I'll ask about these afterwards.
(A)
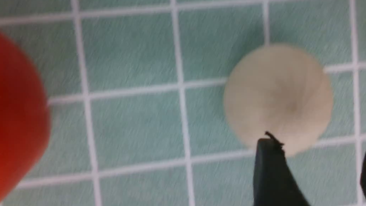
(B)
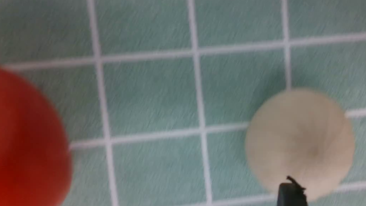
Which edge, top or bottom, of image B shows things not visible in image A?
top
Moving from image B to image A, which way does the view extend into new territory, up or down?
down
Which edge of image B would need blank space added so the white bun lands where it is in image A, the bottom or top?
bottom
